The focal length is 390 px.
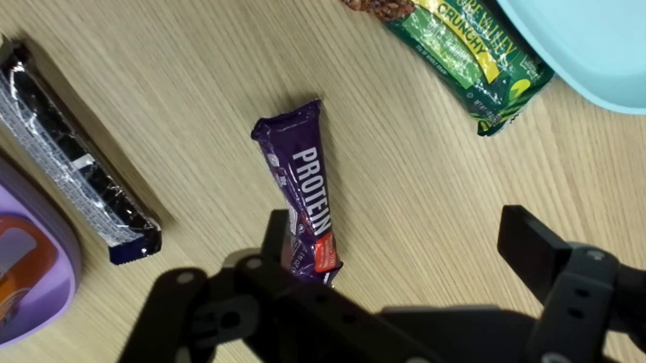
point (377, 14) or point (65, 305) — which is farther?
point (65, 305)

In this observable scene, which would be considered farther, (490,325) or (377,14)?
(377,14)

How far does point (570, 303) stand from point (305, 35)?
0.197 meters

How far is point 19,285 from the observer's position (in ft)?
0.871

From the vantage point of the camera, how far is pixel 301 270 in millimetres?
273

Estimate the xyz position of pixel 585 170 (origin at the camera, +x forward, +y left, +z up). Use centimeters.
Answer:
(26.6, -17.9, 0.7)

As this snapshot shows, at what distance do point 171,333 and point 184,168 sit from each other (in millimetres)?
205

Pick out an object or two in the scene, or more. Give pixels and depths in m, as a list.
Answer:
- green bar (459, 50): 0.210 m
- purple protein bar (305, 188): 0.245 m

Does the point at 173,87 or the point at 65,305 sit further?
the point at 65,305

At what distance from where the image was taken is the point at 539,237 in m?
0.128

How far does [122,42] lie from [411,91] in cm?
18.1

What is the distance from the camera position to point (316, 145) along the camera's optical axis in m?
0.243

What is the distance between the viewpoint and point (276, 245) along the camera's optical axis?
12.7cm

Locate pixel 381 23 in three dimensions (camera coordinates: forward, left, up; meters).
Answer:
(0.228, -0.034, 0.093)

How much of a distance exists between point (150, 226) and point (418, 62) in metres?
0.215

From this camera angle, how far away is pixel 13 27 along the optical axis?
23.5 centimetres

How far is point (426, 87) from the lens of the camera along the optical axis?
24.4 centimetres

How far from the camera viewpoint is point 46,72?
0.247 m
